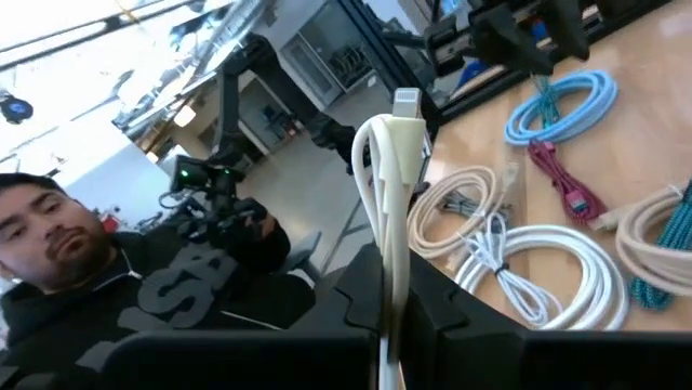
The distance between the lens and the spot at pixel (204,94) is 4.893 metres.
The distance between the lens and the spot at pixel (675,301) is 0.238 metres.
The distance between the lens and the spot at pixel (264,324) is 0.730 metres.
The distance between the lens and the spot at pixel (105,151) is 4.126 metres.
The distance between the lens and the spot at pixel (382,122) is 0.085 metres.
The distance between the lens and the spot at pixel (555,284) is 0.308 metres.
